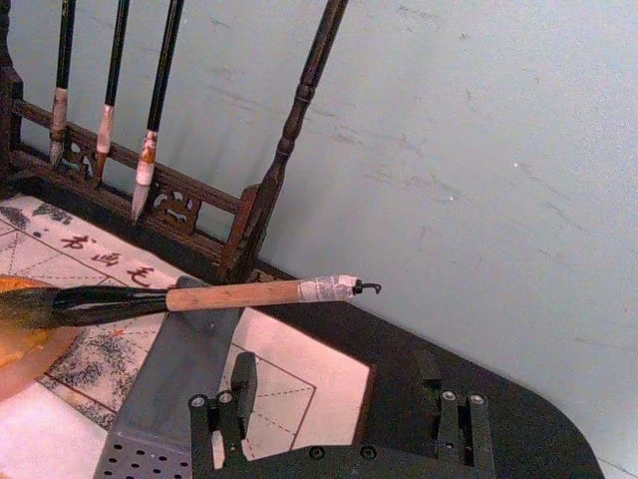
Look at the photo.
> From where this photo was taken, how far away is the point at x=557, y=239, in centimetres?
37.0
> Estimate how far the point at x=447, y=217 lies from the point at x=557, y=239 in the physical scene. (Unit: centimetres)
10.3
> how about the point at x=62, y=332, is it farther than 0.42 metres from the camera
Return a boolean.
false
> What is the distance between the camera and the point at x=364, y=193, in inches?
16.0
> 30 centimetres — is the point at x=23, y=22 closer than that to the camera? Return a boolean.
false
